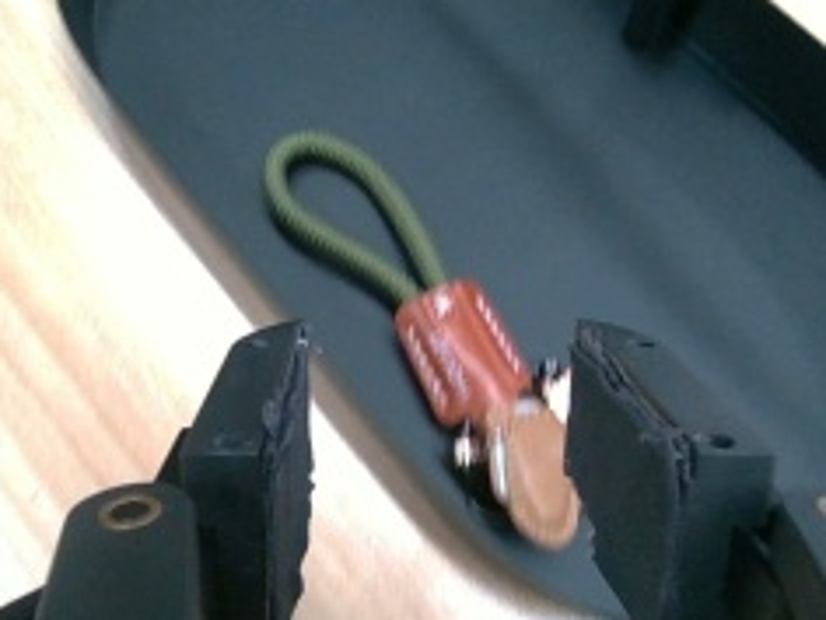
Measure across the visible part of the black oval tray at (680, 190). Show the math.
Actual size ≈ 15.4 cm
Opposite edges: (330, 371), (787, 17)
Size in pixels = √((787 - 330)² + (371 - 17)²) = 578 px
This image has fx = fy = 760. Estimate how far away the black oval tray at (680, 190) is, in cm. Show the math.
Distance from the camera = focal length · actual size / size in pixels = 760 · 15.4 / 578 = 20.2 cm
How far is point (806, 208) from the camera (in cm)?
21.4
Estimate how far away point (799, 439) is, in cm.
19.5
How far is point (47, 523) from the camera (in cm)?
19.4
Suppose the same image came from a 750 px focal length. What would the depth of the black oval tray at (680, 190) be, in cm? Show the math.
Distance from the camera = focal length · actual size / size in pixels = 750 · 15.4 / 578 = 20.0 cm
